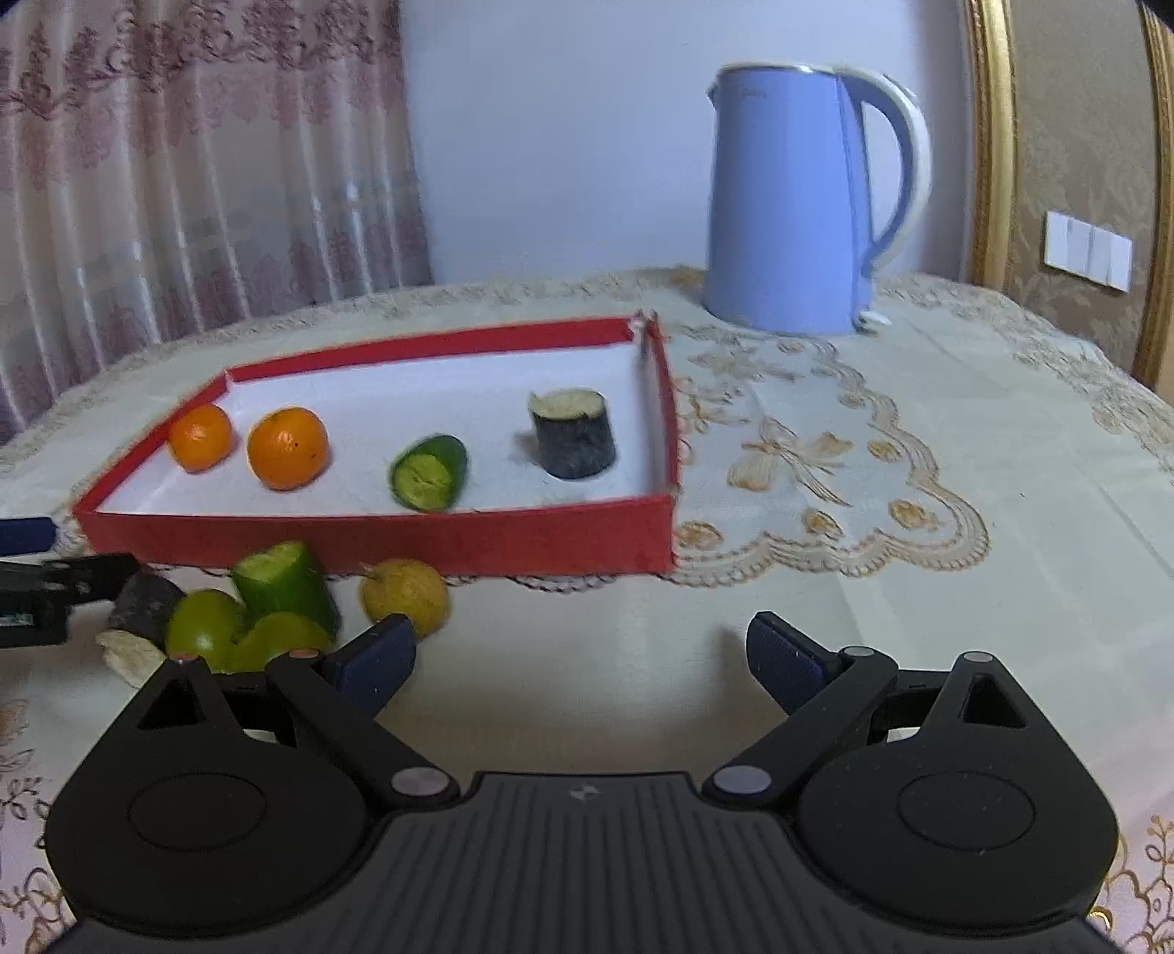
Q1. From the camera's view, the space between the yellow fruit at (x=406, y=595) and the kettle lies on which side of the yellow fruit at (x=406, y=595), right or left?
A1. Right.

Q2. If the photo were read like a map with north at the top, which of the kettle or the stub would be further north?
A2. The kettle.

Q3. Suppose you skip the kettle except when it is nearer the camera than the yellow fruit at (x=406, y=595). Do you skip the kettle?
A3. Yes.

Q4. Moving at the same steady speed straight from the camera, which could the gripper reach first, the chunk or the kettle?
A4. The chunk.

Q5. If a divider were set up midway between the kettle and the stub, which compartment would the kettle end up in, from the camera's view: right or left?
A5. Right.

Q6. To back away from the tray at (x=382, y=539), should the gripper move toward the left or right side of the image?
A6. Right.

